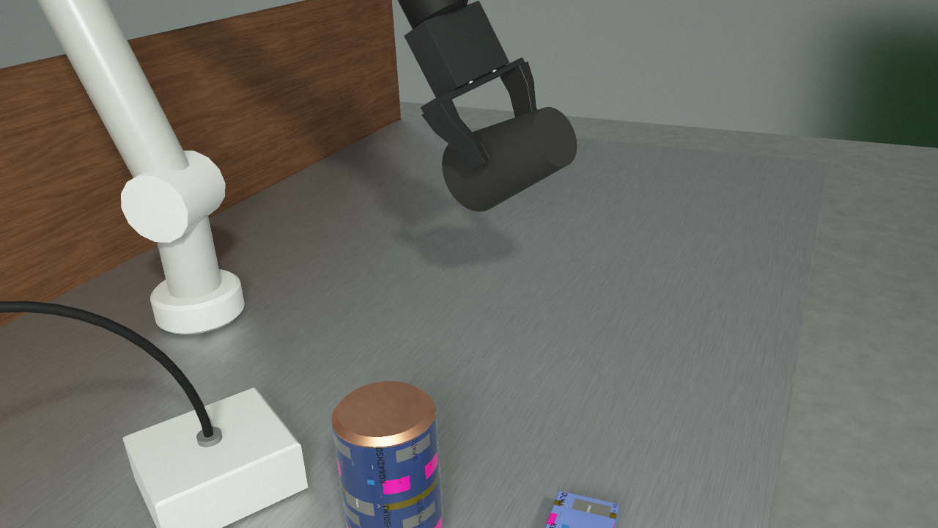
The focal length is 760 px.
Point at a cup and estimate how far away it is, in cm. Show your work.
Location: (511, 158)
Endpoints: (447, 187), (570, 125)
Span in the image = √((570 − 447)² + (187 − 125)²) = 138 px
True span ≈ 12.7 cm
Depth = focal length × true span ÷ span in the image = 760 × 12.7 ÷ 138 = 69.9 cm
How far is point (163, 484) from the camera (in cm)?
53.8
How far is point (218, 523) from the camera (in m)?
0.555
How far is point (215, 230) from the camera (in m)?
1.064
